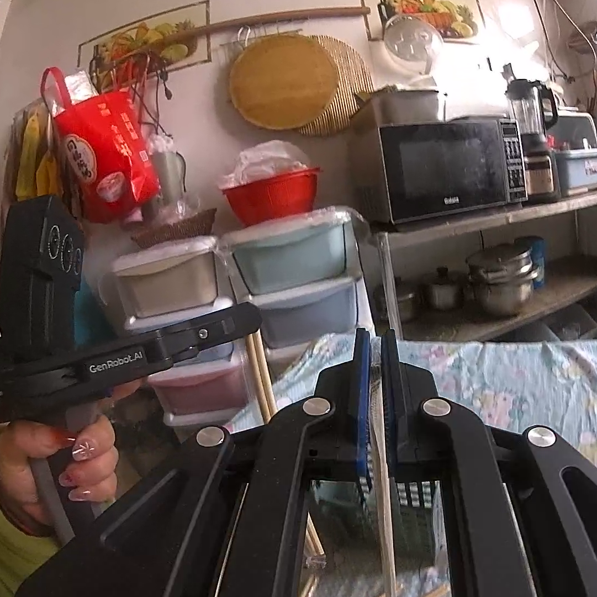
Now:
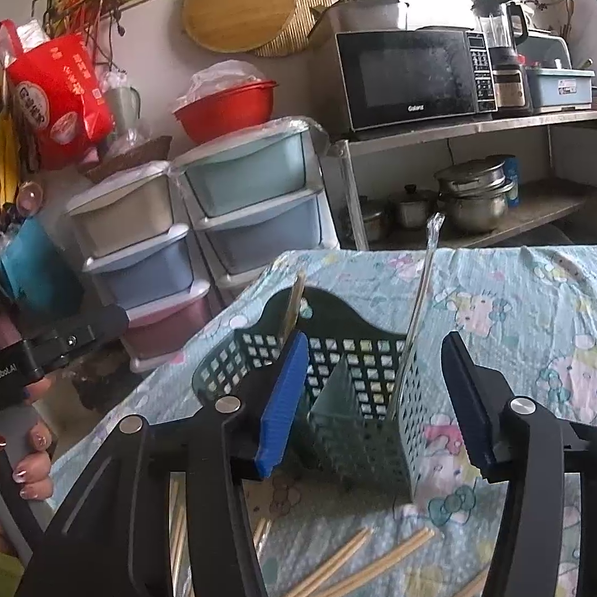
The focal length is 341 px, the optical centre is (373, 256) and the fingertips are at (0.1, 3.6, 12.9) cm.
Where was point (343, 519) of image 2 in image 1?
[378, 577]
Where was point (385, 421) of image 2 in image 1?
[420, 508]
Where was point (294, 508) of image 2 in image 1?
[338, 568]
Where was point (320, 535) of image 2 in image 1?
[359, 588]
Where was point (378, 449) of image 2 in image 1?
[412, 528]
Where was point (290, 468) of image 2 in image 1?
[337, 536]
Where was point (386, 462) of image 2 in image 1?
[418, 537]
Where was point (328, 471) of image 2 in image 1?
[369, 540]
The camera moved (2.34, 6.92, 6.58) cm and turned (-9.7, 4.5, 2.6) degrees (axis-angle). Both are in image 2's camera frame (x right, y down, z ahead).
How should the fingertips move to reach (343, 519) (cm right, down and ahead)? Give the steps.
Same point in image 1: (378, 577)
Lens distortion: too large to triangulate
Depth by eye ~ 21.1 cm
Right of the camera ~ -2.4 cm
Down from the camera ~ 21.0 cm
Offset = (right, down, depth) - fingertips = (-2.4, 21.0, 21.1) - (0.1, 3.6, 12.9) = (-2.5, 17.4, 8.2) cm
Would closing now pinch that exact spot? no
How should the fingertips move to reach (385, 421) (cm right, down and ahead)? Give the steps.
Same point in image 1: (420, 508)
Lens distortion: too large to triangulate
Depth by eye ~ 18.5 cm
Right of the camera ~ 0.7 cm
Down from the camera ~ 9.8 cm
Offset = (right, down, depth) - fingertips = (0.7, 9.8, 18.5) - (0.1, 3.6, 12.9) = (0.6, 6.2, 5.6) cm
Would closing now pinch that exact spot? no
